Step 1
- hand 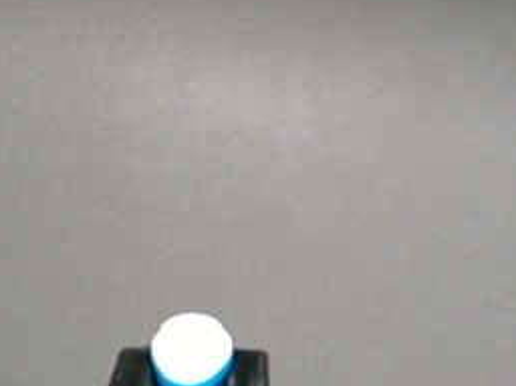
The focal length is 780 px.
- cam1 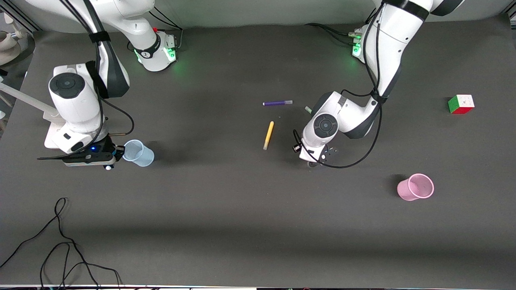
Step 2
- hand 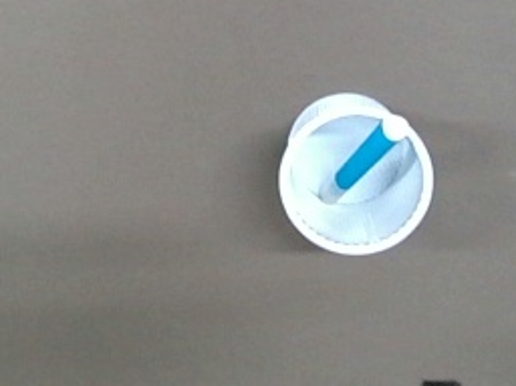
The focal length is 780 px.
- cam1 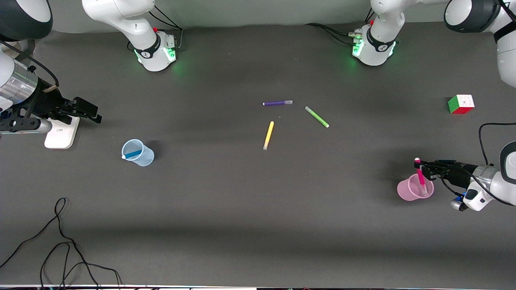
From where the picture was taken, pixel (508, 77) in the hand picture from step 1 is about 43 centimetres away.
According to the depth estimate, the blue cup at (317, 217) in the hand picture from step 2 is 52 centimetres from the camera.
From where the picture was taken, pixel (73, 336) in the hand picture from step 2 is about 61 centimetres away.
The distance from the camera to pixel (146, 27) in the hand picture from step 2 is 55 centimetres.
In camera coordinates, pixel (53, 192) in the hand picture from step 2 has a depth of 58 centimetres.
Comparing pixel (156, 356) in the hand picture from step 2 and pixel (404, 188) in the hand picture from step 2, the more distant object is pixel (156, 356) in the hand picture from step 2.
